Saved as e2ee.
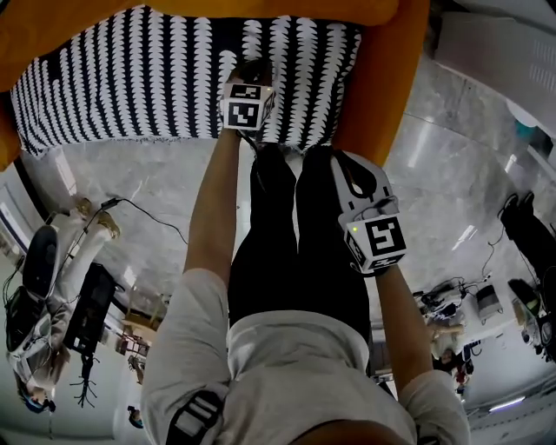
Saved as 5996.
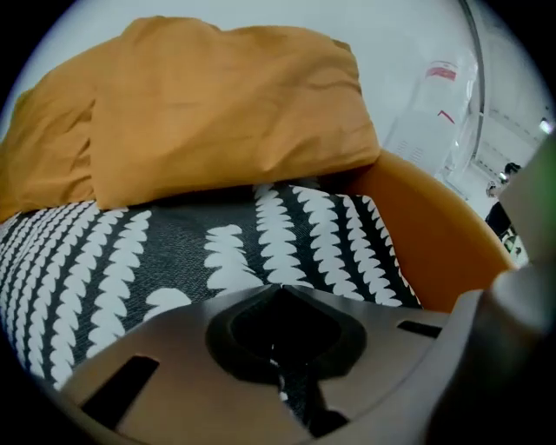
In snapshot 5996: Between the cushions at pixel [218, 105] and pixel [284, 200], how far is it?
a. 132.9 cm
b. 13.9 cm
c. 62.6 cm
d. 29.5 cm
b
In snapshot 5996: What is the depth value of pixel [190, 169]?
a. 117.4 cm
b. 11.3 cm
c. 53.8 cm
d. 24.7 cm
b
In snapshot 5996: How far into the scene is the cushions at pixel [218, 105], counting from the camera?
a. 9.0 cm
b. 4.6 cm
a
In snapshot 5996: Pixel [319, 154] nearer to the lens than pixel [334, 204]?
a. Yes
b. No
a
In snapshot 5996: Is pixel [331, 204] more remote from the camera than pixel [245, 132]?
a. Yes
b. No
a
